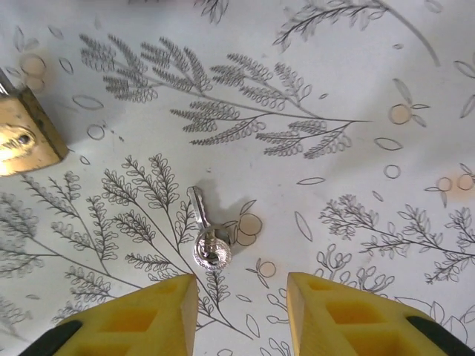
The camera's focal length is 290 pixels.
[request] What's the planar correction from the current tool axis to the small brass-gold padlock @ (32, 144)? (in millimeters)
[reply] left: 69 millimeters; up: 42 millimeters
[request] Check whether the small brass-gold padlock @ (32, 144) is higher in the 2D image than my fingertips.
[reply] yes
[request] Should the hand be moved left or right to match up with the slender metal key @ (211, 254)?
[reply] left
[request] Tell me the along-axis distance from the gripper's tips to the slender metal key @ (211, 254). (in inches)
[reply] about 0.9 inches
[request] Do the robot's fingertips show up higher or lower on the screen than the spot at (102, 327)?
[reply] higher
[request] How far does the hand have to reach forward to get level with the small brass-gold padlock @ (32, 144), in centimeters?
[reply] about 2.1 centimeters
